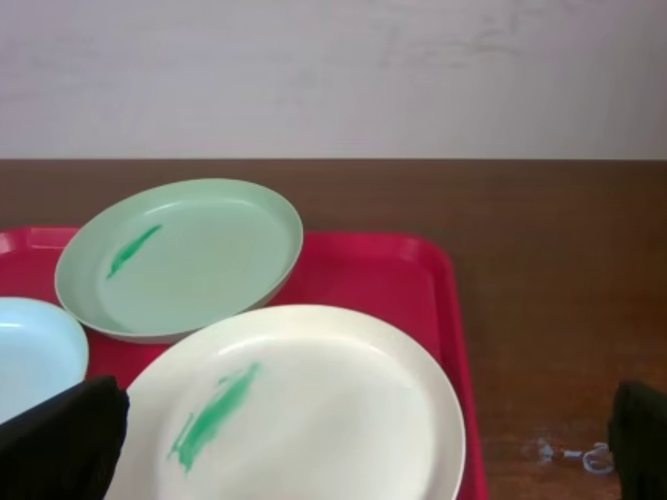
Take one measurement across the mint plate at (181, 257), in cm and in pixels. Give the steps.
True size ≈ 19.2 cm
Edges: (63, 306), (295, 210)
Size in the image = √((295 - 63)² + (306 - 210)²) = 251 px
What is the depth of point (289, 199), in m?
0.536
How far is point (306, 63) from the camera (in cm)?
57.1
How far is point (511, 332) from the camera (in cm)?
35.6
